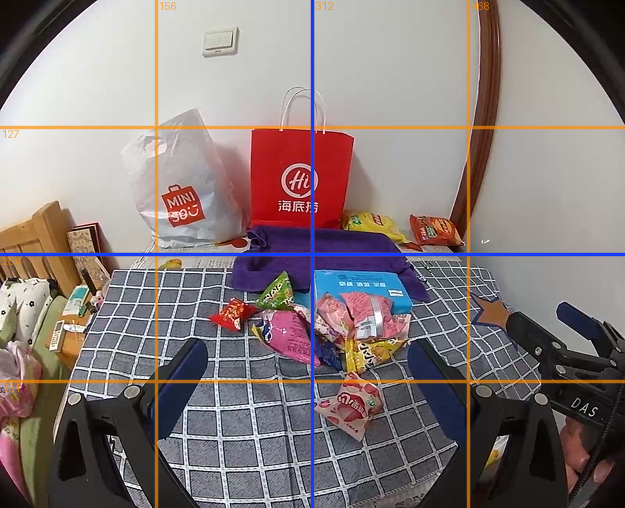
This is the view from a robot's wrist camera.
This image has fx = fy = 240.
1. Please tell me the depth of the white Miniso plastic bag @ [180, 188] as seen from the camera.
44.2 cm.
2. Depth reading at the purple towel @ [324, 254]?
54.8 cm.
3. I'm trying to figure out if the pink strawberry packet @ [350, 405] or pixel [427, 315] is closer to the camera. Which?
The pink strawberry packet @ [350, 405].
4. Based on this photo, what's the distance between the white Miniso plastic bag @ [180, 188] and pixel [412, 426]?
59.0 cm.
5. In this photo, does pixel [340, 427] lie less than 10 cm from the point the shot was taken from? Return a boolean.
False
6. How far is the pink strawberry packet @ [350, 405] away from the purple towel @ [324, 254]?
36.0 cm.
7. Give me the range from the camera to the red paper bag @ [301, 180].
52.5 cm.
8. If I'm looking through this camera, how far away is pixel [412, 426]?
23.6 cm.
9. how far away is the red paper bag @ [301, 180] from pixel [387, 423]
50.0 cm.
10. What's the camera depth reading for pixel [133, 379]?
23.7 cm.
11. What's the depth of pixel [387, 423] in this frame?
24.3 cm.
